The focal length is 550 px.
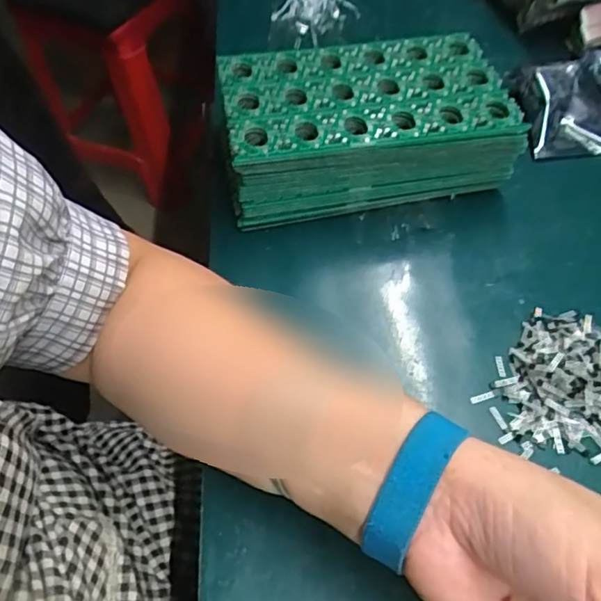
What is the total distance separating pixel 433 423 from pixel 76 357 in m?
0.193

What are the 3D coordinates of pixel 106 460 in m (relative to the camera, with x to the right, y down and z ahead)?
(-0.146, 0.119, 0.411)

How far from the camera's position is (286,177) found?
377 mm

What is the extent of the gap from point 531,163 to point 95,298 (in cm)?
37.5

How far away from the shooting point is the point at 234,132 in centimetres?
36.9

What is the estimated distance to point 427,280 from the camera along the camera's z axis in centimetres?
38.4

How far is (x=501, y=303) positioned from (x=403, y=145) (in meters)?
0.128

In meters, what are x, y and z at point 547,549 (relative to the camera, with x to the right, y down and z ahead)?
(0.081, 0.082, 0.180)

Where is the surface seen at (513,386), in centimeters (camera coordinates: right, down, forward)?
(12.9, 5.2, 33.3)

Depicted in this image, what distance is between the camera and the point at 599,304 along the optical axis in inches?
14.61

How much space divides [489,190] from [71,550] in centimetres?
38.6

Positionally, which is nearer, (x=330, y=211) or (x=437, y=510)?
(x=437, y=510)

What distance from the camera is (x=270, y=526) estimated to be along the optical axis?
28.4 centimetres

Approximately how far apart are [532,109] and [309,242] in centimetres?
26.1

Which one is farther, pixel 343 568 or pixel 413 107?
pixel 413 107

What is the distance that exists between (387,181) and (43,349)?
25.7cm

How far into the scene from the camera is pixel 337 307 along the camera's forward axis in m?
0.376

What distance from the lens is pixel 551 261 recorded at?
15.51 inches

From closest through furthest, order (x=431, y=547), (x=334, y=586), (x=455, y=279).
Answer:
(x=431, y=547)
(x=334, y=586)
(x=455, y=279)

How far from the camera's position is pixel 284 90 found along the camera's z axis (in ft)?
1.343

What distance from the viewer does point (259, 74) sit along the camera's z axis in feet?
1.384

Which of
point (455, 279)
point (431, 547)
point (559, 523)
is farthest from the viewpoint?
point (455, 279)
